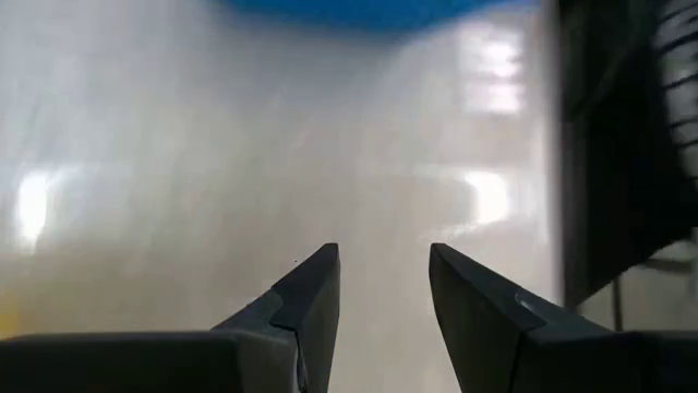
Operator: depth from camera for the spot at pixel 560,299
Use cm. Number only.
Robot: 20.9
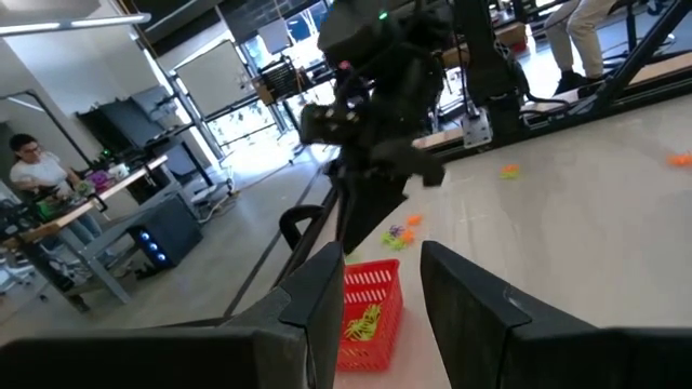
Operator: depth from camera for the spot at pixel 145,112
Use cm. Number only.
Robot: 318.4
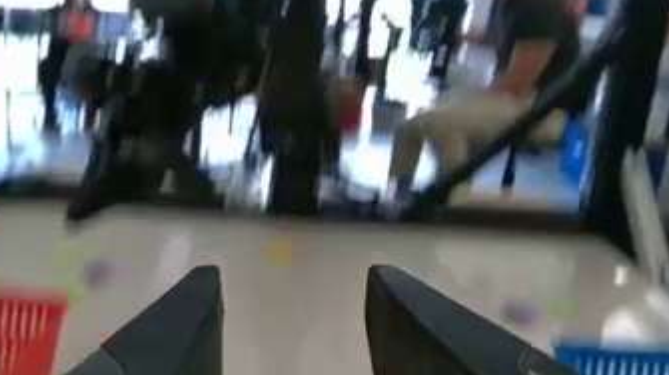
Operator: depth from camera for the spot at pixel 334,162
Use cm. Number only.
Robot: 76.6
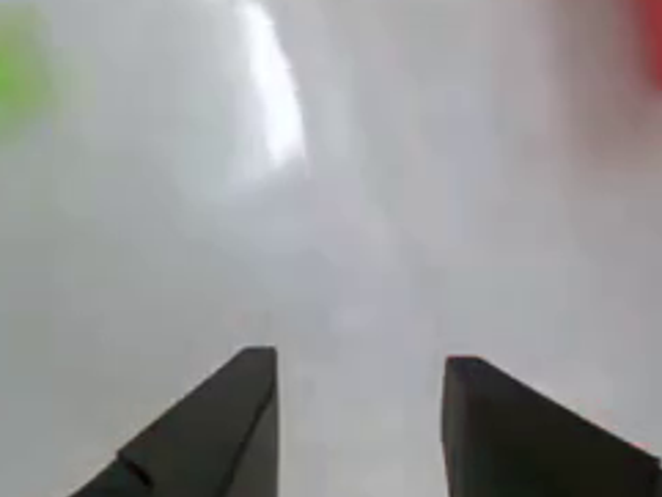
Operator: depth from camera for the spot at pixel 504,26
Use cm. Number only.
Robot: 23.3
